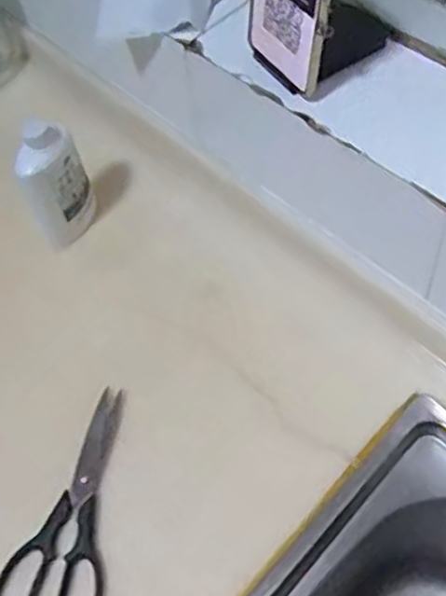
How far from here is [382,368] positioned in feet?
2.27

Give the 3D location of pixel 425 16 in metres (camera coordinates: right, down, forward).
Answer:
(0.182, -0.252, 0.619)

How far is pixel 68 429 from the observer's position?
0.66 meters

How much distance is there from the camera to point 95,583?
1.994 feet

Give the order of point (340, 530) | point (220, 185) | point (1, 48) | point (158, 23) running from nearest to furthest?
point (340, 530), point (158, 23), point (220, 185), point (1, 48)

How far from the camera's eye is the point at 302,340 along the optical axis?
710mm

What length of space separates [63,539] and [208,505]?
11.8 centimetres

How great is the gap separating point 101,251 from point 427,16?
0.39m

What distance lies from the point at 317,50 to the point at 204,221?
241 mm

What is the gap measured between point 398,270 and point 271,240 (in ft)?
0.43

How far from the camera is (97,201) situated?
0.77 metres

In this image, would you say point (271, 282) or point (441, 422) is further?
point (271, 282)

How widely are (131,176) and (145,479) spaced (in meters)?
0.32

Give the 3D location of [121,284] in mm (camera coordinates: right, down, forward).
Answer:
(-99, -16, 728)

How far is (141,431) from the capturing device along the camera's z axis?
26.39 inches

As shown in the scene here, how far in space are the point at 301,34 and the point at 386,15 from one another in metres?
0.12

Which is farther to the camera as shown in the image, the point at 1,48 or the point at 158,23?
the point at 1,48

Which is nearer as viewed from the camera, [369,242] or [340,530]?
[340,530]

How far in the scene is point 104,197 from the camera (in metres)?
0.78

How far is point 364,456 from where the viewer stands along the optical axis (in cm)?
62.5

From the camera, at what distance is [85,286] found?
2.399ft

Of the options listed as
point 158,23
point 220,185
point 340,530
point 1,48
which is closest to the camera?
point 340,530

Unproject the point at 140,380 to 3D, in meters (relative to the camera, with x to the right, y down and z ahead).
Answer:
(-0.075, 0.072, 0.687)
